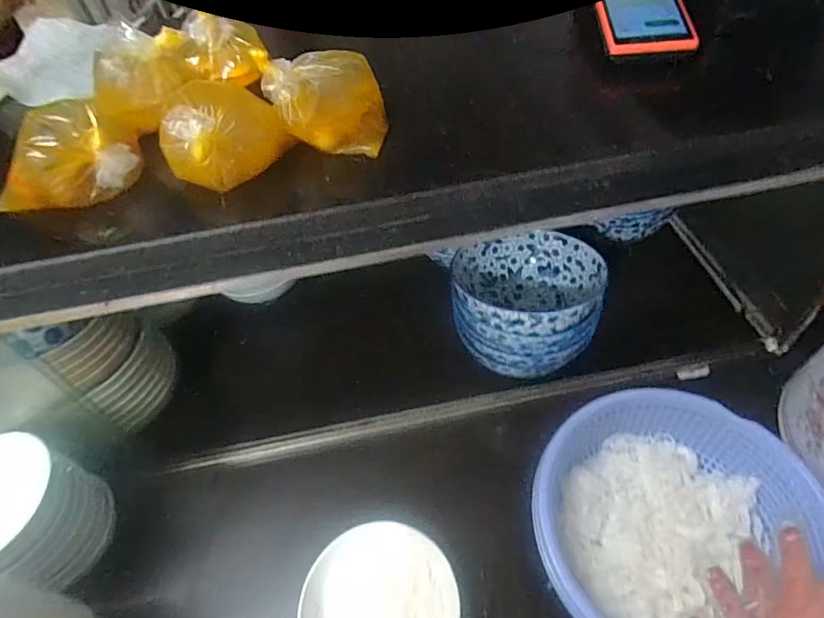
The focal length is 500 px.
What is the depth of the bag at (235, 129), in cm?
43.8
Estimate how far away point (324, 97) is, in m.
0.423
